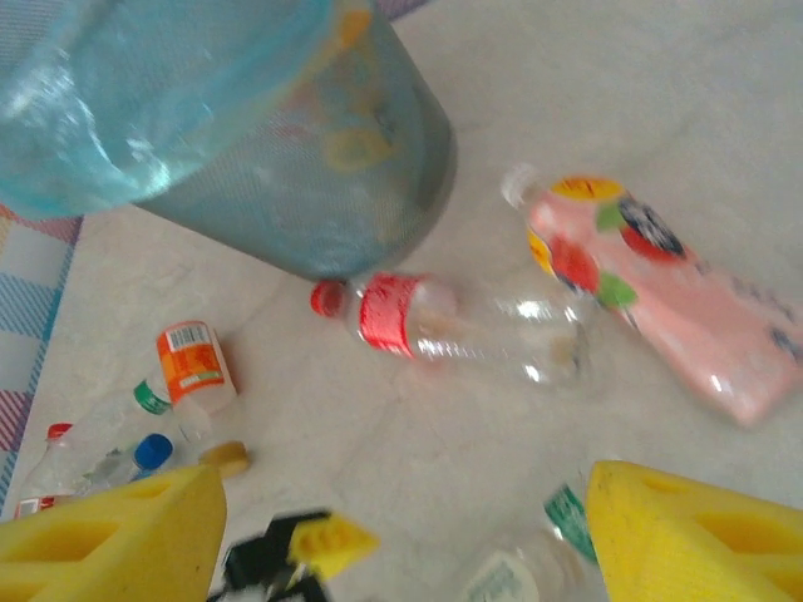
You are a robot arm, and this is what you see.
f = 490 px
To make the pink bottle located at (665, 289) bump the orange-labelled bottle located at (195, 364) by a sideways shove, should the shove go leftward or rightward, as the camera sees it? leftward
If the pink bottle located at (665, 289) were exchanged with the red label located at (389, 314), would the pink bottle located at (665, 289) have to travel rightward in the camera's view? no
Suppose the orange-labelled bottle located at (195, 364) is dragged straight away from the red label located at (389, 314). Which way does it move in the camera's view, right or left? left
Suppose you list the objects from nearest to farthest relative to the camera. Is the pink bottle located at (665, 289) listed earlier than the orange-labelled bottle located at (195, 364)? yes
